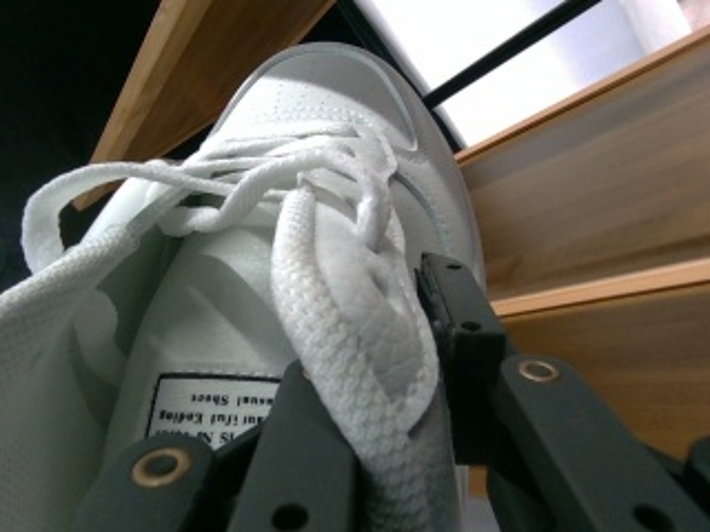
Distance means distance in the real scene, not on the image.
Please determine how far apart the point at [174, 240] and the point at [27, 27] are. Looks like 135.2 centimeters.
Can you tell how far the point at [293, 369] is from the camera? That's 8.0 centimeters.
What's farther from the viewpoint: the point at [604, 395] or the point at [78, 41]? The point at [78, 41] is the more distant one.
Is the point at [27, 27] more distant from the camera than 180 centimeters? (Y/N) N
i need the depth for the point at [174, 240] The depth is 13.7 centimeters.
Tell me how far into the scene the point at [227, 165] sits, measured from the camera. 14.1 centimeters.
The point at [171, 251] is how far from the camera? Estimated at 13.7 centimeters.
